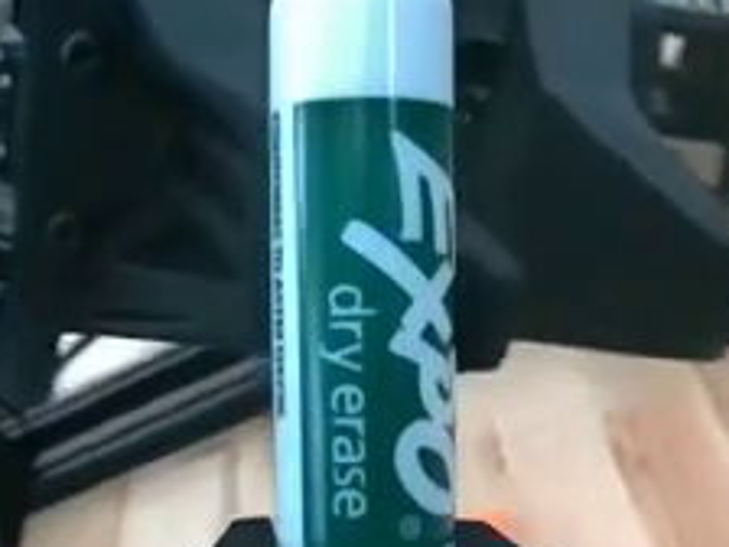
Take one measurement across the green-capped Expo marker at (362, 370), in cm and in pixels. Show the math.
Real span: about 1.6 cm
Endpoints: (276, 371), (455, 370)
Span in pixels = sqrt((455 - 276)^2 + (371 - 370)^2) = 179 px
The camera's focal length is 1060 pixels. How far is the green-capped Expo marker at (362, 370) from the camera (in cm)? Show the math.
Depth = focal length * real span / span in pixels = 1060 * 1.6 / 179 = 9.5 cm
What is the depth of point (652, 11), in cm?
17.8
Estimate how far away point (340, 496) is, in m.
0.09
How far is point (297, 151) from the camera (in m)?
0.09
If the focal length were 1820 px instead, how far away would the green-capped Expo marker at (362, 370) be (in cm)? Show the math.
Depth = focal length * real span / span in pixels = 1820 * 1.6 / 179 = 16.3 cm
